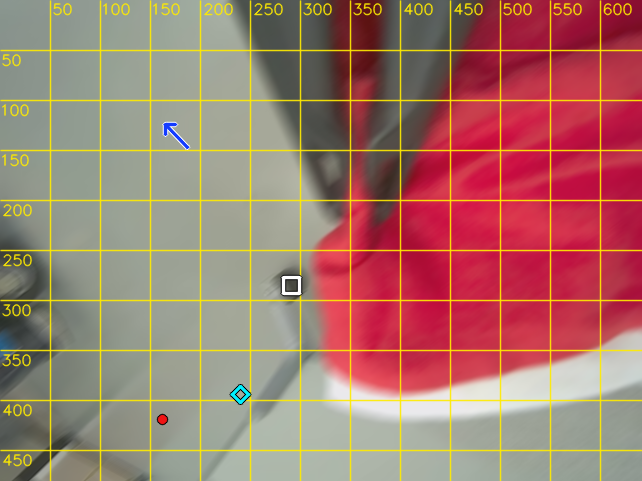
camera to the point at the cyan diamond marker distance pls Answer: 133.4 centimeters
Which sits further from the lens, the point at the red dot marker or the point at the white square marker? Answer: the point at the red dot marker
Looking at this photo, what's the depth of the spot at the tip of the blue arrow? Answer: 80.7 centimeters
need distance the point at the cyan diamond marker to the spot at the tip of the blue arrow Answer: 86.1 centimeters
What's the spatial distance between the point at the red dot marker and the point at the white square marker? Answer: 133.2 centimeters
